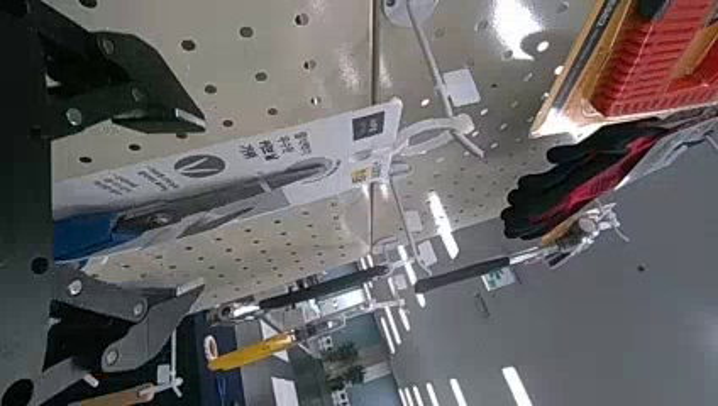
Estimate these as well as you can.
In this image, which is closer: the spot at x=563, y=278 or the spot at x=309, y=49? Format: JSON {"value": "spot at x=309, y=49"}
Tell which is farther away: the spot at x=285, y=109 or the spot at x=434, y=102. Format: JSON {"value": "spot at x=434, y=102"}
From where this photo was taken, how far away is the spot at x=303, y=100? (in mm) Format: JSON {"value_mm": 236}
